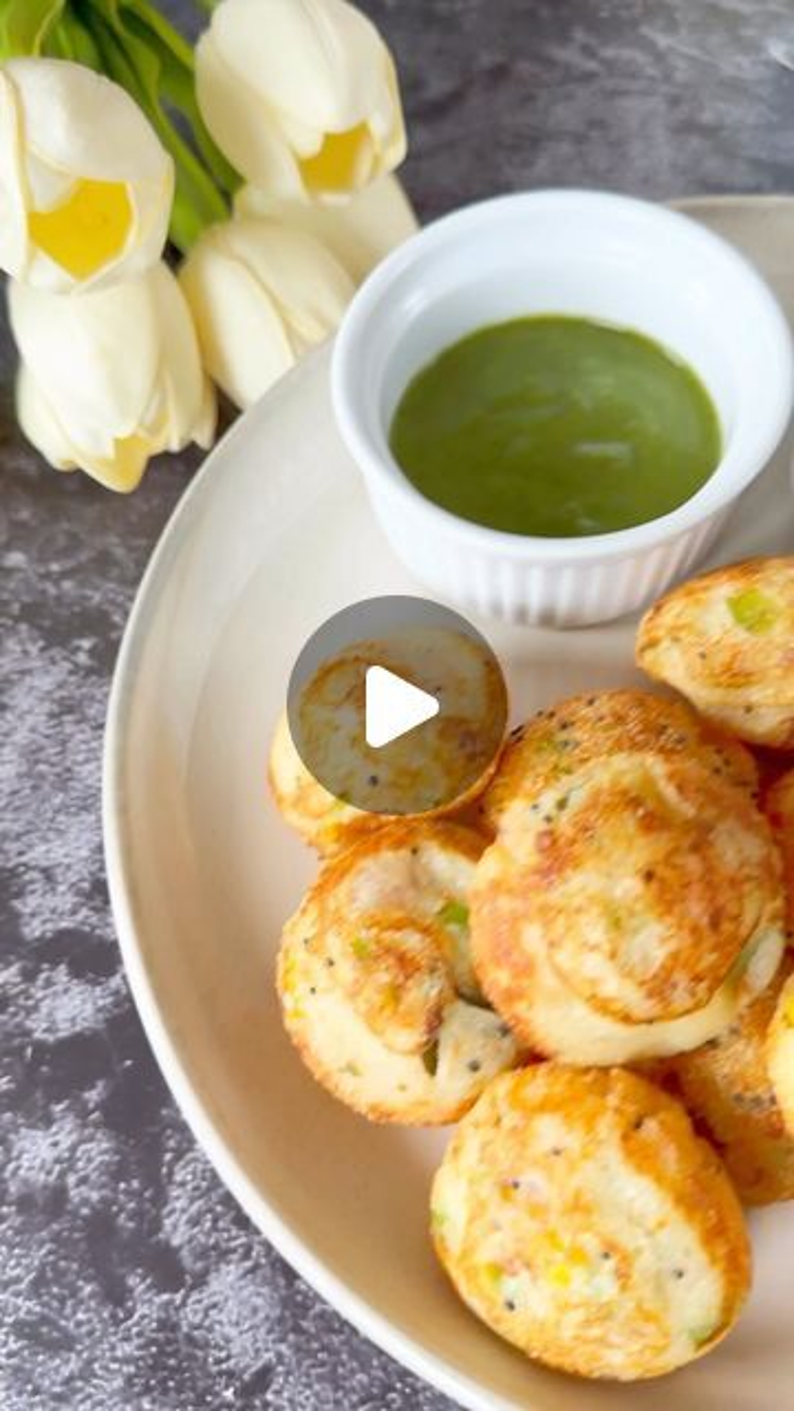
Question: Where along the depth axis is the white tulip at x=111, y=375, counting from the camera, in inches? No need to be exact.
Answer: 18 in.

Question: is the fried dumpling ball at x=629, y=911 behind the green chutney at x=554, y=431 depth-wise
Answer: Nope.

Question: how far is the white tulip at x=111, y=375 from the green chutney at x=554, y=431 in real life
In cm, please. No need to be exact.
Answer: 8 cm.

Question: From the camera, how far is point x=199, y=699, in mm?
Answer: 443 mm.

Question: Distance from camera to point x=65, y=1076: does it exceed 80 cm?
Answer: Nope.

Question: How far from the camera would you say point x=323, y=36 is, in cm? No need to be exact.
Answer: 44 cm.

